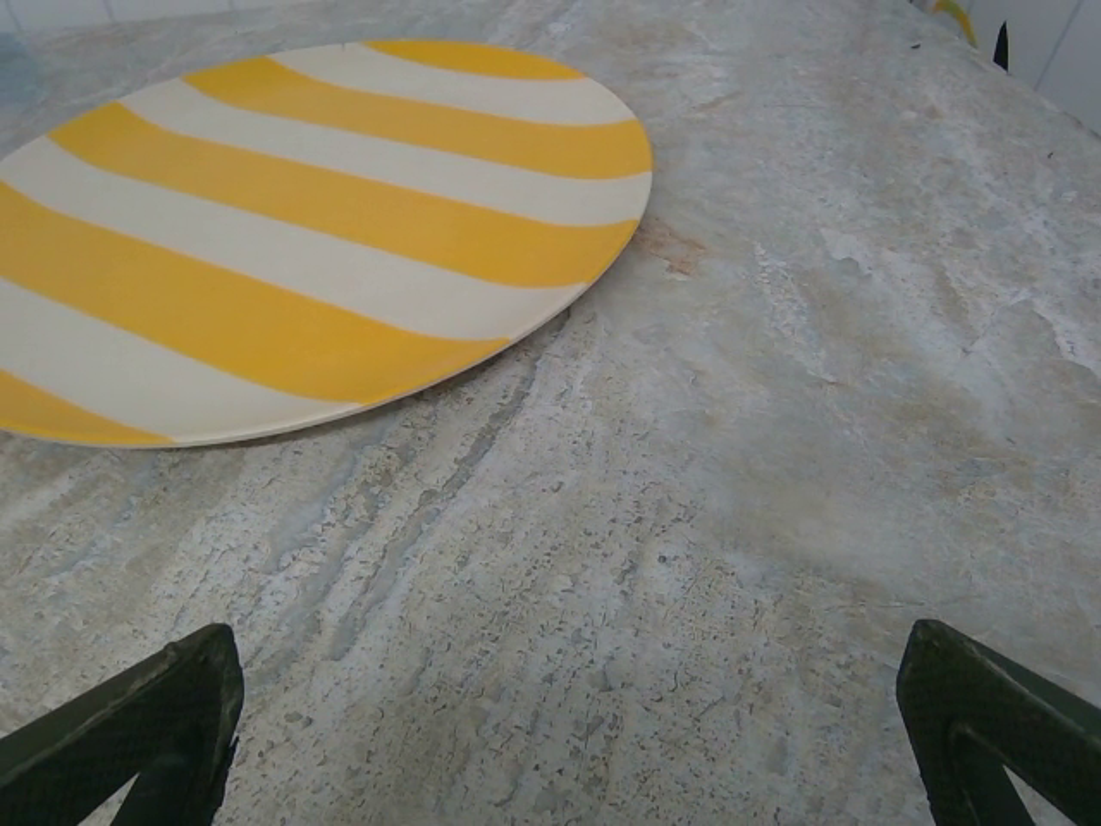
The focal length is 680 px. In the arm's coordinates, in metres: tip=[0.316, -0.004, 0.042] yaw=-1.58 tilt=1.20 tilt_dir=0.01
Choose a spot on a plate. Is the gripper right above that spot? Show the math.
Plate: pixel (277, 241)
Spot straight below the gripper: (581, 740)
Gap right in the image ≈ -0.099 m
Gap up in the image ≈ 0.157 m
Image right, in the arm's axes = (cos(yaw), sin(yaw)) = (cos(-1.58), sin(-1.58)) = (-0.009, -1.000)
Image up, in the arm's axes = (-sin(yaw), cos(yaw)) = (1.000, -0.009)
Move = gap right × image right + gap up × image up = -0.099 × (-0.009, -1.000) + 0.157 × (1.000, -0.009) = (0.158, 0.098) m
Goal = tip + move = (0.316, -0.004) + (0.158, 0.098) = (0.474, 0.094) m
Length of the move = √(0.158² + 0.098²) = 0.186 m
Lined up (within 0.02 m)? 0.186 ≥ 0.02, so no
